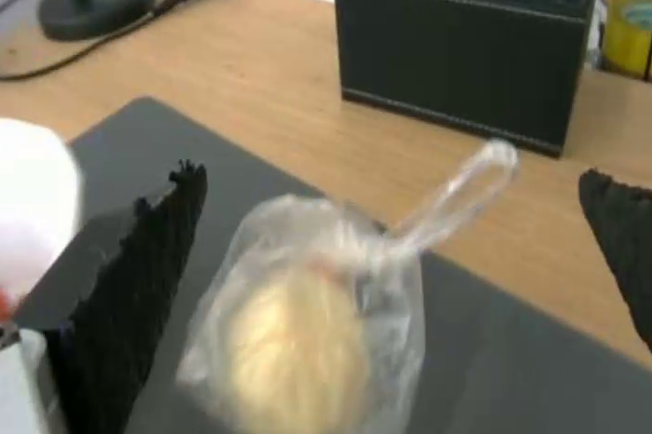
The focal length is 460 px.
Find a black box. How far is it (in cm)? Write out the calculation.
Pixel: (469, 49)
Opposite edges: (336, 6), (584, 51)
Apparent size = √((584 - 336)² + (51 - 6)²) = 252 px
Actual size ≈ 19.7 cm
Depth = focal length · actual size / apparent size = 460 · 19.7 / 252 = 36.0 cm
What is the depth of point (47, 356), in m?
0.069
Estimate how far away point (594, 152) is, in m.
0.353
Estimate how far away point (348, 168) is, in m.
0.369
